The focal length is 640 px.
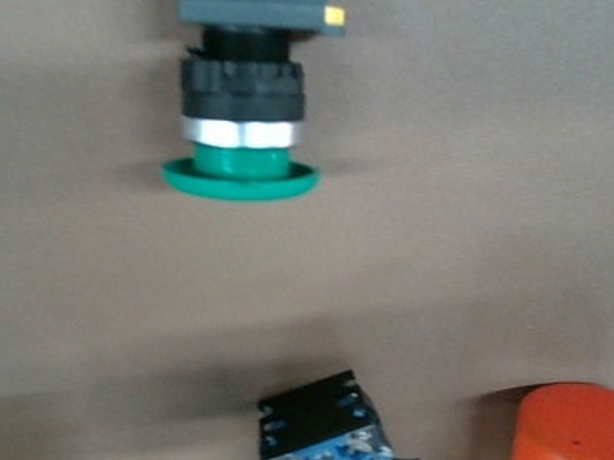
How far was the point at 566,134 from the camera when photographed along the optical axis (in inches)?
7.30

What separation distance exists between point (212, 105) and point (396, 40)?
2.22 inches

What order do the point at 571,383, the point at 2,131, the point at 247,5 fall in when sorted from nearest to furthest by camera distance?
the point at 247,5 < the point at 2,131 < the point at 571,383

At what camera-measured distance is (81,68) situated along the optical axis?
15.9 centimetres

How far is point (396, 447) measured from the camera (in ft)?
0.708

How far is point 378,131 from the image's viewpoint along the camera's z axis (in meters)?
0.177

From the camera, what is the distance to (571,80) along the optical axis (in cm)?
18.0

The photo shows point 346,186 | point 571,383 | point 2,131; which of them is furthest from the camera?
point 571,383

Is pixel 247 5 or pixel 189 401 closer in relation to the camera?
pixel 247 5

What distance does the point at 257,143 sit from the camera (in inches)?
5.69

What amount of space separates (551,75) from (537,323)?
0.249ft

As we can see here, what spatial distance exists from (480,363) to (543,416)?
0.023 meters

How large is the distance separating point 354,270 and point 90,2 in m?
0.102

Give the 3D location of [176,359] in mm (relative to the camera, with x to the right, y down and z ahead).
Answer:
(-40, 39, 192)

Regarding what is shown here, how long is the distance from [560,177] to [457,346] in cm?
5.9

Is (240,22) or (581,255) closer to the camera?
(240,22)

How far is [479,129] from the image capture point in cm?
18.1

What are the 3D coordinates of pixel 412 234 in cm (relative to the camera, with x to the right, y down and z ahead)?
(3.0, 0.1, 18.9)

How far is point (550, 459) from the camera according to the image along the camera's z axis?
18.7 cm

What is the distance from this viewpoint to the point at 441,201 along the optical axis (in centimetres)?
18.7

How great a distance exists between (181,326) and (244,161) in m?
0.065

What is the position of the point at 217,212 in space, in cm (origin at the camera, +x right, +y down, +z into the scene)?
(-2.5, -0.5, 17.8)

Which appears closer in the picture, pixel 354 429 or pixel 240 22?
pixel 240 22
